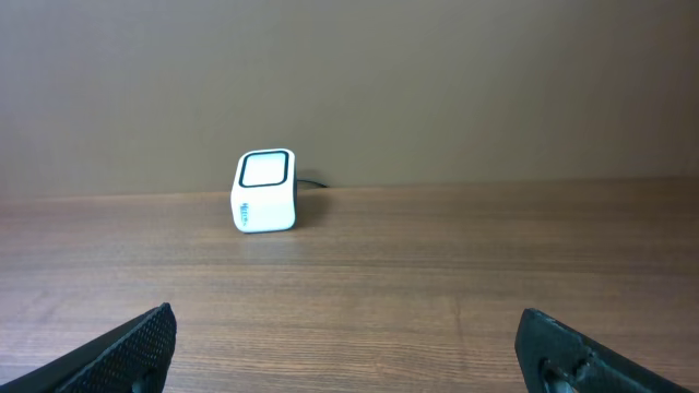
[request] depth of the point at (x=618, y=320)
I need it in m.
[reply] 0.325
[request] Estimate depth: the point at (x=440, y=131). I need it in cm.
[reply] 58.5
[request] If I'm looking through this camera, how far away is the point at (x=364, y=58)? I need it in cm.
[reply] 54.5
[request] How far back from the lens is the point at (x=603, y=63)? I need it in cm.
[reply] 51.7
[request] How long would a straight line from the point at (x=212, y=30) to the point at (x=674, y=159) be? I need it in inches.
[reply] 30.2
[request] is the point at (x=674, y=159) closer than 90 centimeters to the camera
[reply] Yes.
